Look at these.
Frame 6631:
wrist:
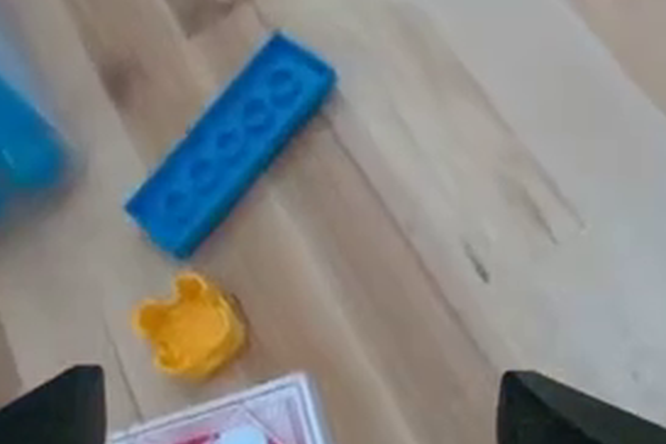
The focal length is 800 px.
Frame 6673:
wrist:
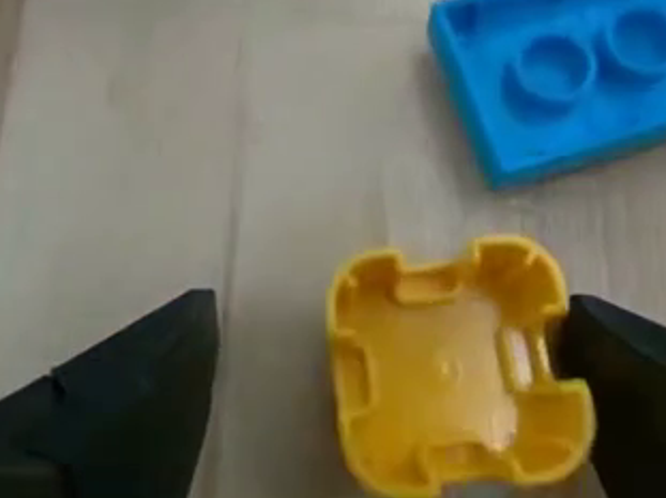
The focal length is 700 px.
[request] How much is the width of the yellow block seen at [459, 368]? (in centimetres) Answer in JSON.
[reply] {"estimate_cm": 3.2}
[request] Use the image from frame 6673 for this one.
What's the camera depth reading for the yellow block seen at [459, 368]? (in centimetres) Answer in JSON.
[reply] {"estimate_cm": 10.0}
